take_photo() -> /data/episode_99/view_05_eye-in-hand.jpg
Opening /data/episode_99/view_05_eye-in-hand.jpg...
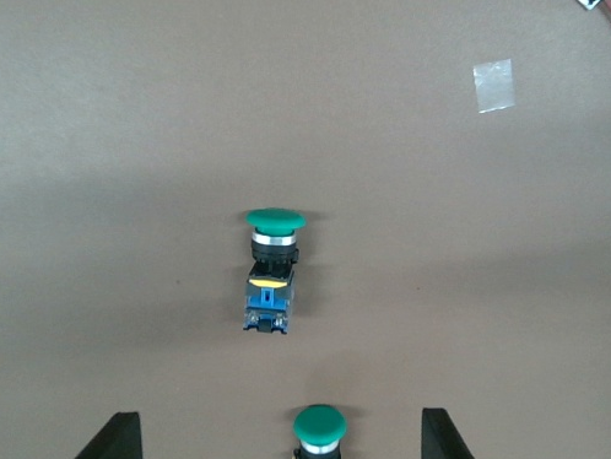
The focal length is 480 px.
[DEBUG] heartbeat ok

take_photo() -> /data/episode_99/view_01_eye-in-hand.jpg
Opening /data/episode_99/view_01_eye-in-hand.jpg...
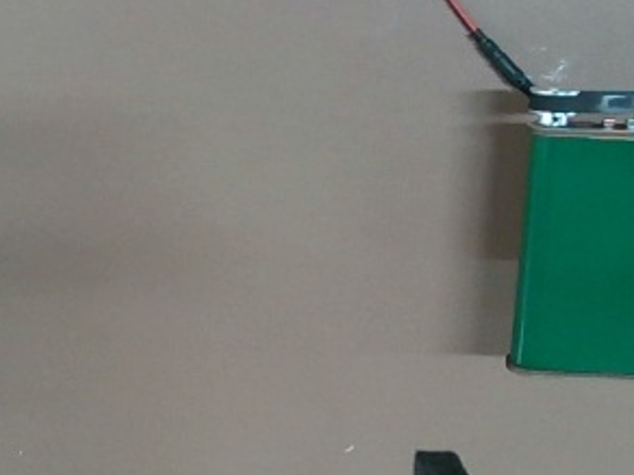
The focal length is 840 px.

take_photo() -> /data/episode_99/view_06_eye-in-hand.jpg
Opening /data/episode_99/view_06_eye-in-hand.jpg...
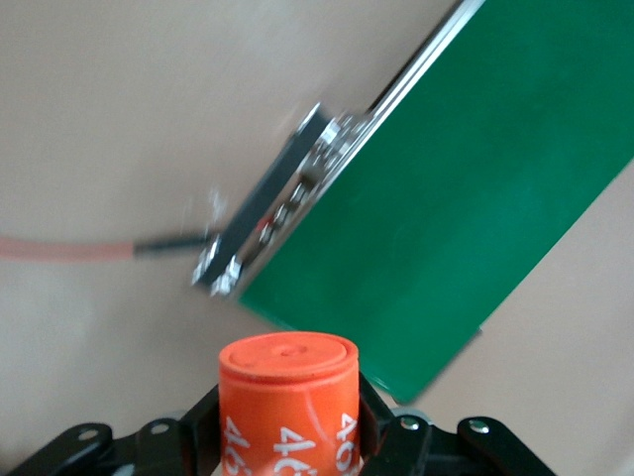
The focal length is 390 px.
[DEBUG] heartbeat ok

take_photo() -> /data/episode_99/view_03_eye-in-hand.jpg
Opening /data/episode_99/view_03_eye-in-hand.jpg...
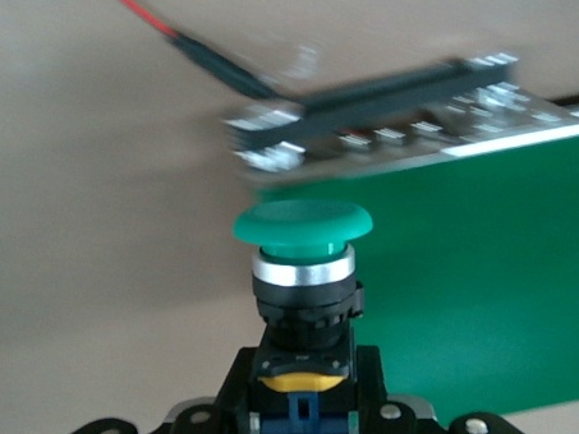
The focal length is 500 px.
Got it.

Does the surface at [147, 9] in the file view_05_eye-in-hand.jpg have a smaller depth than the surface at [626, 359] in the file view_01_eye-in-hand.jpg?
yes
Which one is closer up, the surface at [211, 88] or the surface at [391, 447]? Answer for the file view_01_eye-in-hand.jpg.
surface at [211, 88]
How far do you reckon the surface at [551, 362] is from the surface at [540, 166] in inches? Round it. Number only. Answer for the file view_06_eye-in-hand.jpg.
10
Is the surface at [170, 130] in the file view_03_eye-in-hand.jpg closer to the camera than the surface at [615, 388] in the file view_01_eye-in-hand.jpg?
yes
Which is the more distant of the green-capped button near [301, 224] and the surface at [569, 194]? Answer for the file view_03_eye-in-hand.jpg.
surface at [569, 194]
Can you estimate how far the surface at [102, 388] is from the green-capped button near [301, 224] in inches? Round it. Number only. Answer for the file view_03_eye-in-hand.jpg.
10
